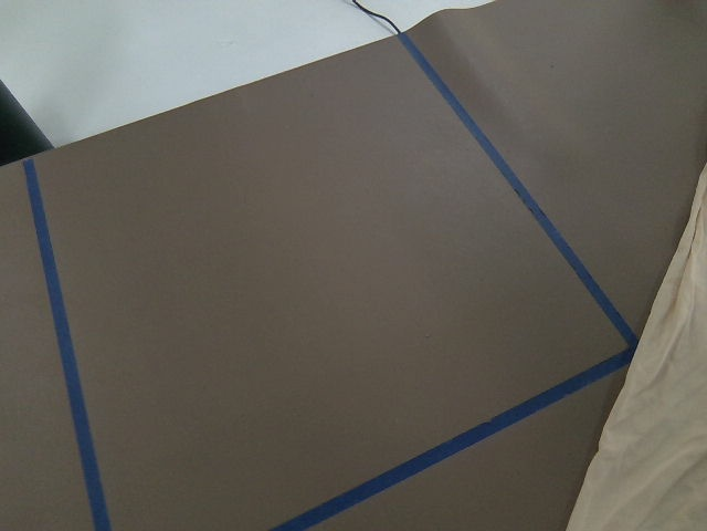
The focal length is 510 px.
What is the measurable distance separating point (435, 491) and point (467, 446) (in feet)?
0.128

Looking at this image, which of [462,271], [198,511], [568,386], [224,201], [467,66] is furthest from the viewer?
[467,66]

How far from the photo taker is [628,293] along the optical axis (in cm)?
42.4

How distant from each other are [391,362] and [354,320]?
0.149ft

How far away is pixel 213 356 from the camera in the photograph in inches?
15.76

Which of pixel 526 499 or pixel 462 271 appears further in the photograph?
pixel 462 271

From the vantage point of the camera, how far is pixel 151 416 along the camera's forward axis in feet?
1.245

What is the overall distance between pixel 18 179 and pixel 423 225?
14.86 inches

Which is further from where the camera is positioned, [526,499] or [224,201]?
[224,201]

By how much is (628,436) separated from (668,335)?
9.2 cm

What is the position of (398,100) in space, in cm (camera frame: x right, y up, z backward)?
(4.5, 17.1, -52.1)

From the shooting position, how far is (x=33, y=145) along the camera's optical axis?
57.0cm

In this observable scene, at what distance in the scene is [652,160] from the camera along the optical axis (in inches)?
19.15

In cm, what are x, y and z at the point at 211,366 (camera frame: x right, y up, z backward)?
(-11.0, -7.6, -39.7)

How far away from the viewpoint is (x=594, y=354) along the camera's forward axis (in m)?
0.401

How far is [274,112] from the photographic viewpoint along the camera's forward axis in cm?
51.5

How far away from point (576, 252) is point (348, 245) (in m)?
0.196

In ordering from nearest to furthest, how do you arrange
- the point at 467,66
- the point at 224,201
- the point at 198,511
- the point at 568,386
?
the point at 198,511, the point at 568,386, the point at 224,201, the point at 467,66

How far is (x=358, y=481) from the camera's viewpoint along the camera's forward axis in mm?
359

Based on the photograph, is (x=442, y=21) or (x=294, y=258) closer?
(x=294, y=258)

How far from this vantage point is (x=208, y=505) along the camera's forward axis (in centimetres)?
35.2

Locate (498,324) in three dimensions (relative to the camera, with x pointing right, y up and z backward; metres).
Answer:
(0.116, -0.045, -0.412)

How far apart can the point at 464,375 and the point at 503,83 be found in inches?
12.35
